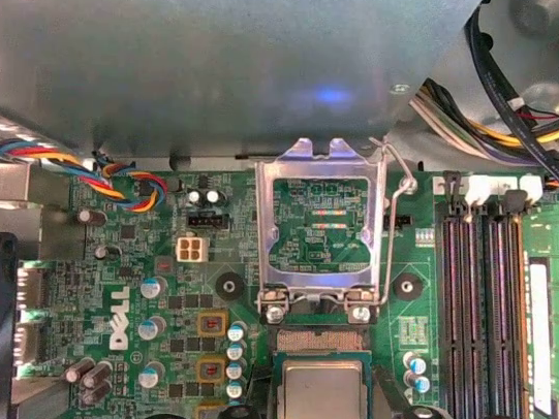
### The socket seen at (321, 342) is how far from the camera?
About 16.6 centimeters.

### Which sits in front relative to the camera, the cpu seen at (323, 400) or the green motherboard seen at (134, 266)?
The cpu.

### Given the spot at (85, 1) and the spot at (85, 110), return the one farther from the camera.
The spot at (85, 110).

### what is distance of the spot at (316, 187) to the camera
About 17.8 centimeters.

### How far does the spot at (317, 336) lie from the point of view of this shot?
About 16.6 centimeters.

